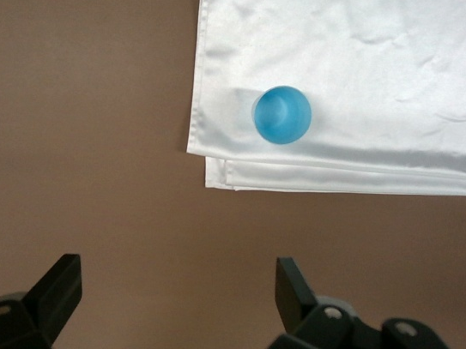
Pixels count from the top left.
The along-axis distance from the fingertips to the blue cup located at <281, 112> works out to 292 mm.
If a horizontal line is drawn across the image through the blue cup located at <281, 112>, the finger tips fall below it.
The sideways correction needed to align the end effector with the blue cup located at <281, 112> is 120 mm to the right.
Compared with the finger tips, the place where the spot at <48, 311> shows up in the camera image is lower.
